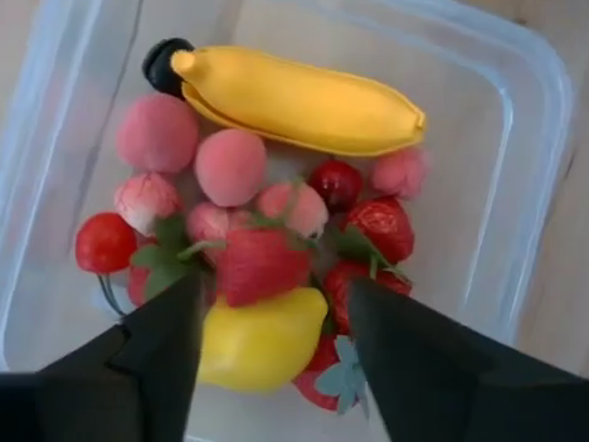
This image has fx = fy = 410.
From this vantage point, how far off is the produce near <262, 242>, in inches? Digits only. 5.6
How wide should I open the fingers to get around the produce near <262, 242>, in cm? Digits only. 2.4
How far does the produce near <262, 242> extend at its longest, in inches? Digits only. 1.3
